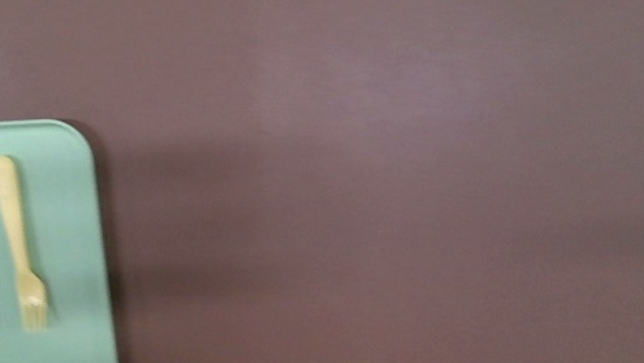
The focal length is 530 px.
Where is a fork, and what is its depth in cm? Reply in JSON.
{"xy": [3, 170], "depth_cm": 45.6}
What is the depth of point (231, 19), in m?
0.429
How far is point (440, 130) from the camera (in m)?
0.445
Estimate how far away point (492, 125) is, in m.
0.443
